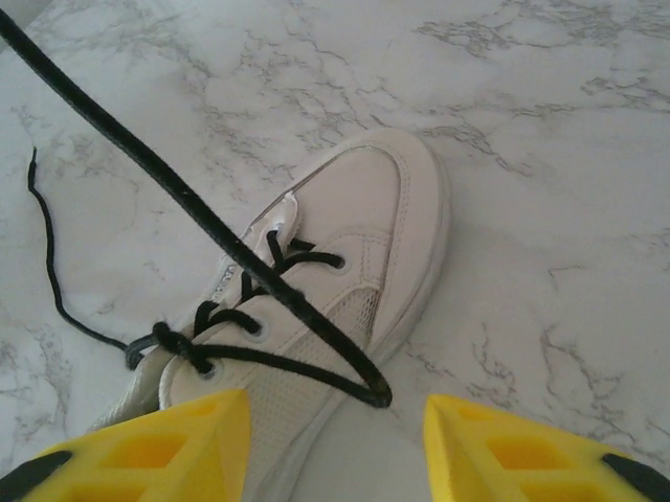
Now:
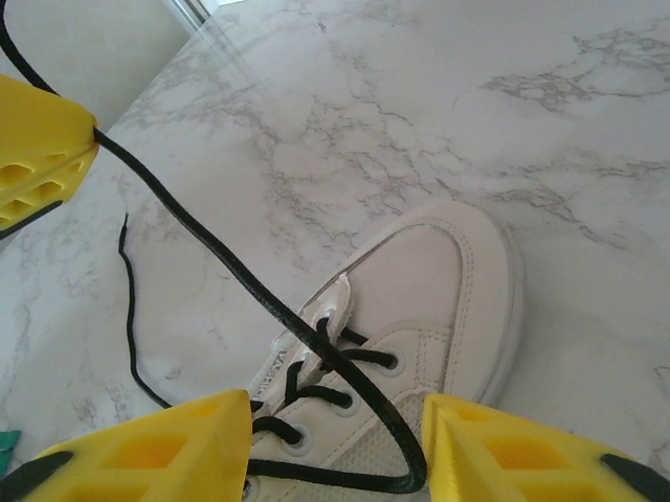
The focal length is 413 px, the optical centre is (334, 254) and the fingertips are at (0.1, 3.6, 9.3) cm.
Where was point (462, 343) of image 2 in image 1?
[400, 247]
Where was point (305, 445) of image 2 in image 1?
[263, 333]
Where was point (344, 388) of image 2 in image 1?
[298, 286]
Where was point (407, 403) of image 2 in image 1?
[354, 296]
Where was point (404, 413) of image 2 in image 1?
[351, 305]
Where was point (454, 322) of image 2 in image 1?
[394, 229]
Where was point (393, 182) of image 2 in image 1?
[330, 118]
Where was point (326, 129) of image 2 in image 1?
[261, 64]
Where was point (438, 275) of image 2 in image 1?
[378, 190]
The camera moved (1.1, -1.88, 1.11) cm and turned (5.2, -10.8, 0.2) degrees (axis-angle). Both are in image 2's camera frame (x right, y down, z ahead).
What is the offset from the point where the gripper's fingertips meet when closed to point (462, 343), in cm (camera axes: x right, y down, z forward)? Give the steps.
In image 1: (400, 247)
Lens distortion: small
With the camera's turn undone = (400, 247) rotated by (-5.2, 10.8, -0.2) degrees = (484, 285)
Parallax in y = 285 - 343 = -58 px
Pixels from centre = 285 - 254 = 31 px
Depth = (focal length * move down - pixels from centre * move ahead) / parallax = (413 * (-1.88) - 31 * 1.11) / (-58) = (-776.44 - 34.41) / (-58) = -810.85 / (-58) = 14.0 cm
Right of the camera = (x - centre x) * depth / focal length = (462 - 334) * 14.0 / 413 = 4.3 cm
Down from the camera = (y - centre y) * depth / focal length = (343 - 254) * 14.0 / 413 = 3.0 cm
Offset = (right, down, depth) - fingertips = (4.3, 3.0, 14.0) - (0.1, 3.6, 9.3) = (4.2, -0.6, 4.7) cm
Between the fingers? no
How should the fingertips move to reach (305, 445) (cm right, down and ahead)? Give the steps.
In image 1: (263, 333)
Lens distortion: small
With the camera's turn undone = (263, 333) rotated by (-5.2, 10.8, -0.2) degrees = (341, 371)
Parallax in y = 371 - 445 = -74 px
Pixels from centre = 371 - 254 = 117 px
Depth = (focal length * move down - pixels from centre * move ahead) / parallax = (413 * (-1.88) - 117 * 1.11) / (-74) = (-776.44 - 129.87) / (-74) = -906.31 / (-74) = 12.2 cm
Right of the camera = (x - centre x) * depth / focal length = (305 - 334) * 12.2 / 413 = -0.9 cm
Down from the camera = (y - centre y) * depth / focal length = (445 - 254) * 12.2 / 413 = 5.6 cm
Offset = (right, down, depth) - fingertips = (-0.9, 5.6, 12.2) - (0.1, 3.6, 9.3) = (-1.0, 2.0, 2.9) cm
Between the fingers? no
